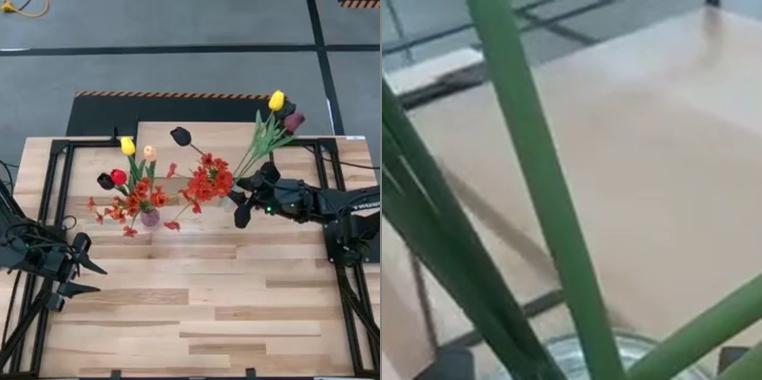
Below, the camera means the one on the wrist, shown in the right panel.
From where the picture was taken, pixel <753, 173> is about 287mm away.
In this image, the depth of pixel <751, 1> is roughly 3274mm.
As far as I can tell, pixel <385, 257> is 525mm from the camera.
The distance from the camera to pixel <629, 58> is 392mm.
The distance from pixel <641, 306> to pixel <629, 58> is 191mm.
